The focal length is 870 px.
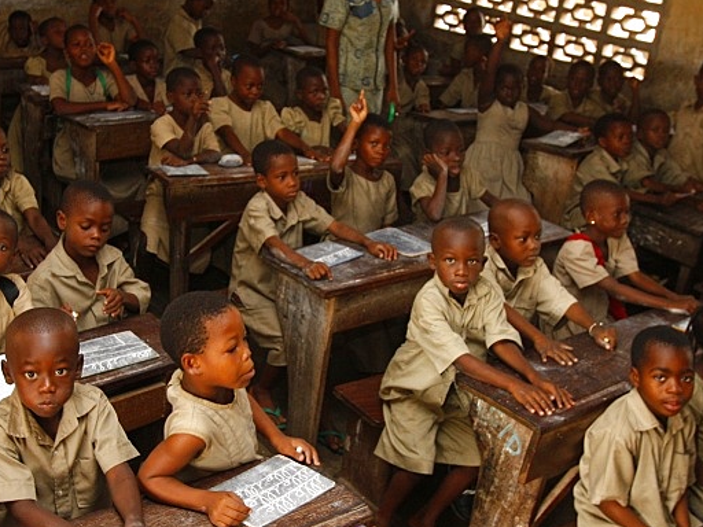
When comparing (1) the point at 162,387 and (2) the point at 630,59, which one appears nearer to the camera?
(1) the point at 162,387

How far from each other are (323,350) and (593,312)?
3.99 feet

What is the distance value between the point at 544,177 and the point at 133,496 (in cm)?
385

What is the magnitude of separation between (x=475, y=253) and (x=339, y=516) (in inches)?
44.8

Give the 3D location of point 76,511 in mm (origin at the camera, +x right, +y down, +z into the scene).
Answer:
(-683, 614, 2111)

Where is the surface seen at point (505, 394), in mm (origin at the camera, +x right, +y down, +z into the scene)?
(459, 393, 2601)

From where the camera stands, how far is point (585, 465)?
247 centimetres

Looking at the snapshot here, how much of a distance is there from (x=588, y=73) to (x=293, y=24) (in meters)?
2.81

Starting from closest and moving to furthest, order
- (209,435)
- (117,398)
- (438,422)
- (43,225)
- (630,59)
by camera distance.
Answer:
1. (209,435)
2. (117,398)
3. (438,422)
4. (43,225)
5. (630,59)

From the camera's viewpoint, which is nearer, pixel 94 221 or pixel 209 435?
pixel 209 435

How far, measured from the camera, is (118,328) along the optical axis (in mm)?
2723

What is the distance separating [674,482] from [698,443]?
224mm

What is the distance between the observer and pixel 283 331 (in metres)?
3.43

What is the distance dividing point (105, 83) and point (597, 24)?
3.59 m

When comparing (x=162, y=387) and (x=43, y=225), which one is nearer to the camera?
(x=162, y=387)

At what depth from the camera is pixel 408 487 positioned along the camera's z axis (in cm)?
297

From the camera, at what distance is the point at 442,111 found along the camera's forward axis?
606 centimetres

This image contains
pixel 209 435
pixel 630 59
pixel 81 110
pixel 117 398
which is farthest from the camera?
pixel 630 59

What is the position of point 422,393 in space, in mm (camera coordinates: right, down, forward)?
(229, 426, 2838)

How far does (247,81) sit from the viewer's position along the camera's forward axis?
4.62m

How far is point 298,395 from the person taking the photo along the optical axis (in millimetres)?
3418

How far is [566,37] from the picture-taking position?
21.8 ft

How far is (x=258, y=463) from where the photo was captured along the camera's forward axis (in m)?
2.15
